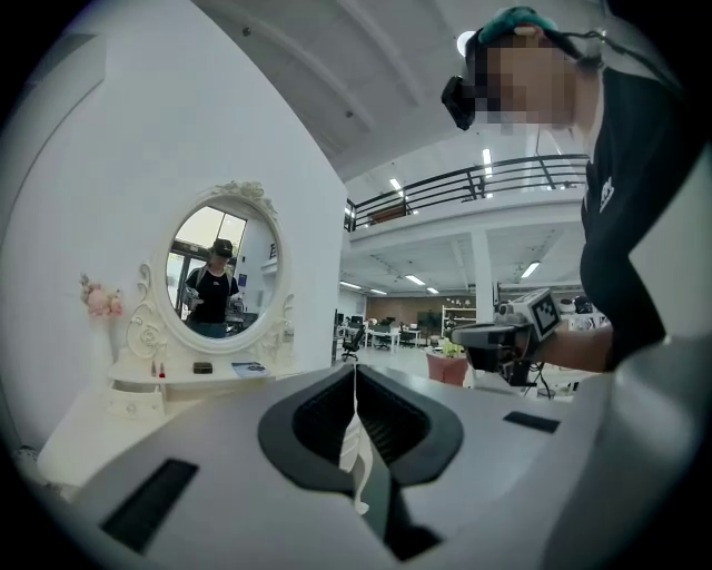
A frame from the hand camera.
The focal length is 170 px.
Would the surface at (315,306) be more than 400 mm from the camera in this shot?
yes
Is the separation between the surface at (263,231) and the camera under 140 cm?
yes
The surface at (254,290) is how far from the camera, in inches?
26.7 in
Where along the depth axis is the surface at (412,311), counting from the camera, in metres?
5.317 m
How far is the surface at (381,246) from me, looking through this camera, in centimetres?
317.6 cm
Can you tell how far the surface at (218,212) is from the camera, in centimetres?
55.1 cm
